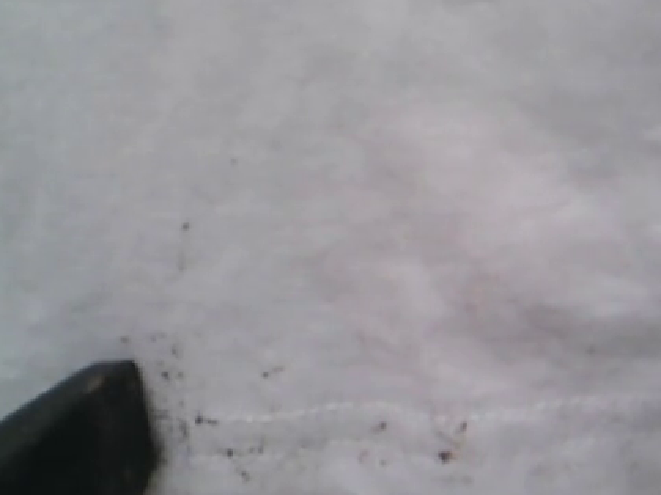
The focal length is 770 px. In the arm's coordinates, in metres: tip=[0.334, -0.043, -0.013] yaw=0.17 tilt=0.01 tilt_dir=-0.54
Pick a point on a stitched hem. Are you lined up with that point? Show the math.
Stitched hem: at (447, 420)
Going straight down, the gripper lands at: (454, 406)
Gap right in the image ≈ -0.001 m
Gap up in the image ≈ -0.003 m
Image right, in the arm's axes = (cos(yaw), sin(yaw)) = (cos(0.17), sin(0.17)) = (0.986, 0.169)
Image up, in the arm's axes = (-sin(yaw), cos(yaw)) = (-0.169, 0.986)
Move = gap right · image right + gap up · image up = -0.001 · (0.986, 0.169) + (-0.003) · (-0.169, 0.986) = (0.000, -0.003) m
Goal = tip + move = (0.334, -0.043) + (0.000, -0.003) = (0.334, -0.046) m
Length of the move = √(0.000² + (-0.003)²) = 0.003 m
Lined up (within 0.02 m)? 0.003 < 0.02, so yes
